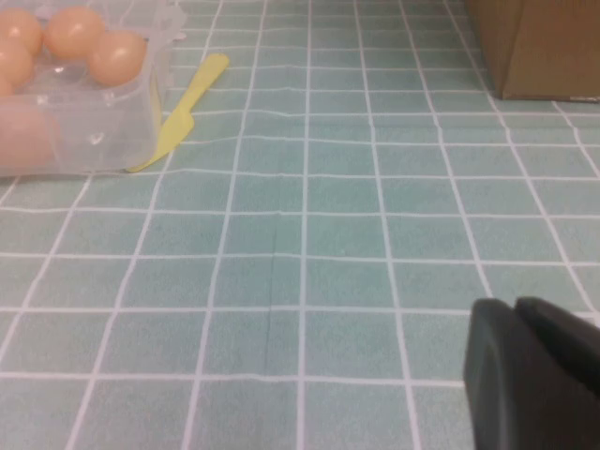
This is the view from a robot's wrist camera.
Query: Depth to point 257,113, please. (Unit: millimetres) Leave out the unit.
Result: 432
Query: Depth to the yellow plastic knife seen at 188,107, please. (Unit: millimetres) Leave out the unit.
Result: 434
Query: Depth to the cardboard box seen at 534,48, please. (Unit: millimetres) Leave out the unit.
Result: 407
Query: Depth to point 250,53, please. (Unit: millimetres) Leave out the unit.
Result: 513
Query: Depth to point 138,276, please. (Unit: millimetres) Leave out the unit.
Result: 307
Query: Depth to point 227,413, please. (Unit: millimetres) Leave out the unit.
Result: 244
